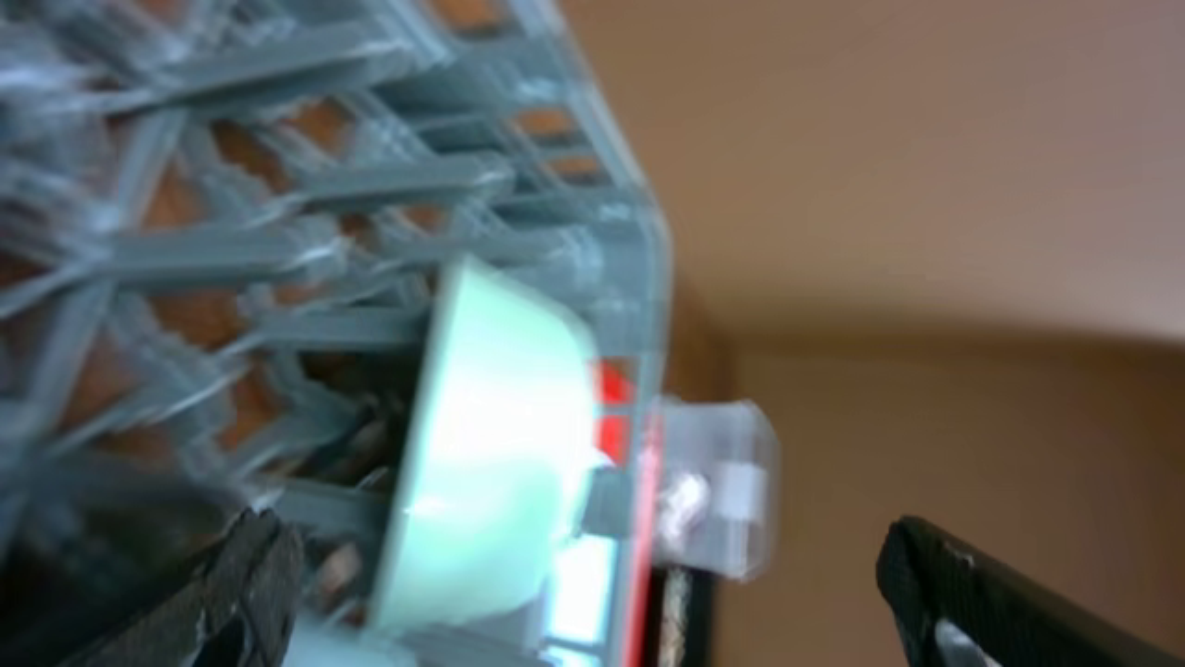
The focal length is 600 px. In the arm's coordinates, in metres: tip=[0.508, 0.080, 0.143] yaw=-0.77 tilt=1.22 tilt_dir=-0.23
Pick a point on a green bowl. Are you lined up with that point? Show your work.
Green bowl: pixel (480, 462)
Spot straight below the gripper: (100, 477)
Offset right in the image ≈ 0.041 m
Offset up in the image ≈ 0.005 m
Image right, in the arm's axes = (cos(yaw), sin(yaw)) = (cos(-0.77), sin(-0.77)) = (0.718, -0.696)
Image up, in the arm's axes = (-sin(yaw), cos(yaw)) = (0.696, 0.718)
Move = offset right × image right + offset up × image up = 0.041 × (0.718, -0.696) + 0.005 × (0.696, 0.718) = (0.033, -0.025) m
Target = tip + move = (0.508, 0.080) + (0.033, -0.025) = (0.541, 0.055) m
Length of the move = √(0.033² + (-0.025)²) = 0.041 m
Lined up (within 0.02 m)? 0.041 ≥ 0.02, so no
